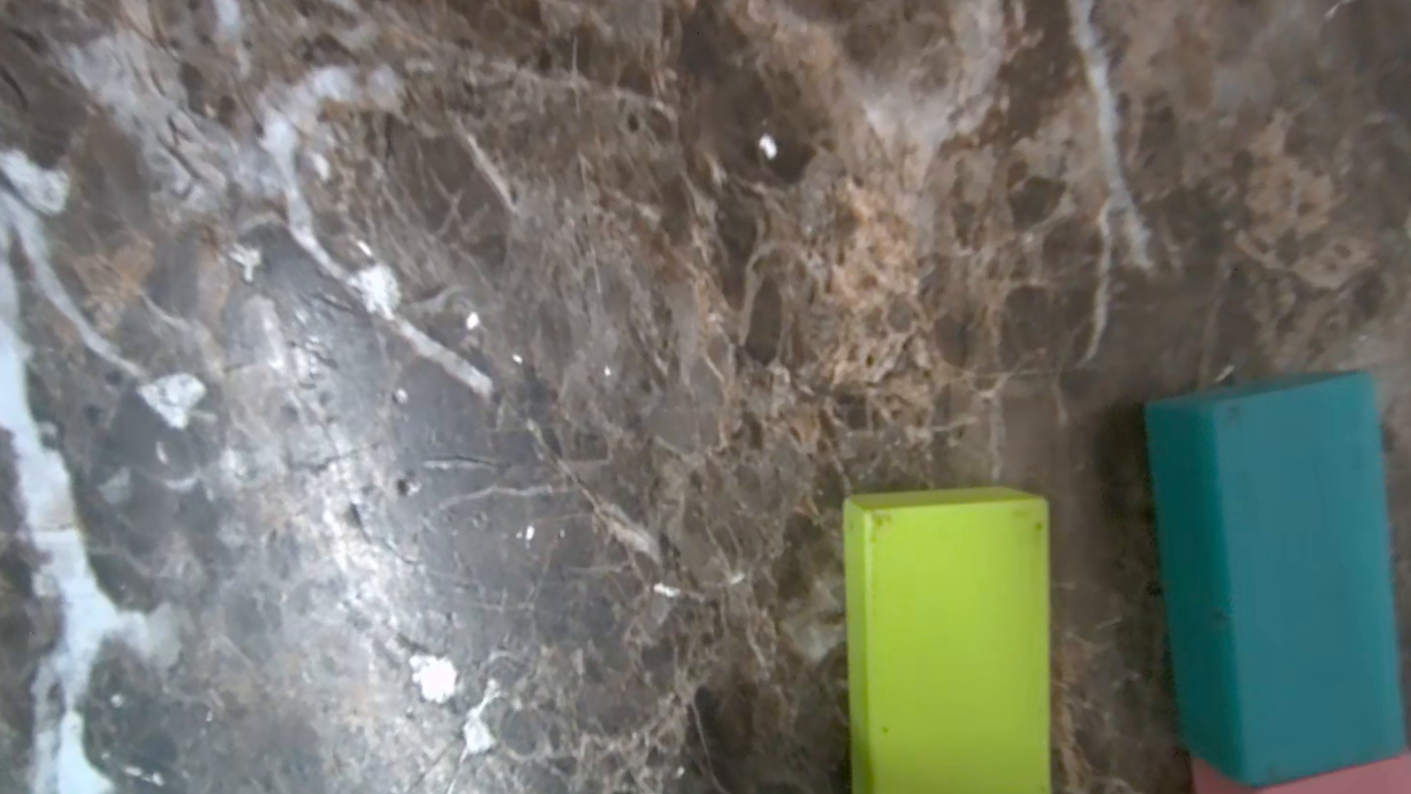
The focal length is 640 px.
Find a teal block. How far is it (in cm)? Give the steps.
Position in the image: (1270, 492)
Endpoints: (1258, 384), (1299, 777)
Apparent size = √((1299 − 1258)² + (777 − 384)²) = 395 px
Actual size ≈ 6.2 cm
Depth = focal length × actual size ÷ apparent size = 640 × 6.2 ÷ 395 = 10.0 cm
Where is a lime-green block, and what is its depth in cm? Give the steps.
Position in the image: (941, 551)
Endpoints: (850, 695), (1049, 689)
Apparent size = √((1049 − 850)² + (695 − 689)²) = 199 px
Actual size ≈ 3.2 cm
Depth = focal length × actual size ÷ apparent size = 640 × 3.2 ÷ 199 = 10.3 cm
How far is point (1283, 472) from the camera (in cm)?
10.2
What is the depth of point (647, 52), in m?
0.108
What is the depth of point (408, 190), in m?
0.108
